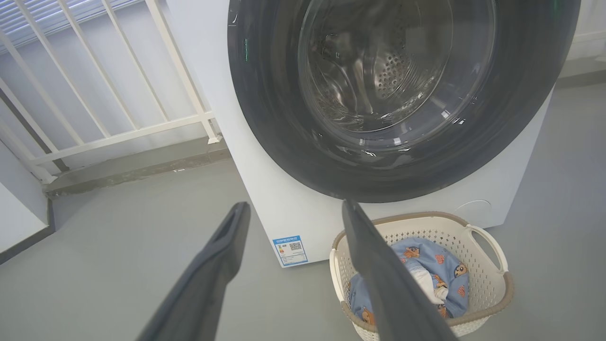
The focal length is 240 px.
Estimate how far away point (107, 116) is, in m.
1.073
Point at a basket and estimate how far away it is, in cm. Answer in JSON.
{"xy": [487, 289], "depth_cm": 39.1}
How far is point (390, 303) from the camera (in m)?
0.063
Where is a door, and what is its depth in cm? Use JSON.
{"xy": [265, 119], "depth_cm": 35.0}
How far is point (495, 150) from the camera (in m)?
0.378
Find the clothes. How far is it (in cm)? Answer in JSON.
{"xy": [426, 257], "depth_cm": 46.5}
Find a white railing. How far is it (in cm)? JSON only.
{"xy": [124, 136], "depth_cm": 111.0}
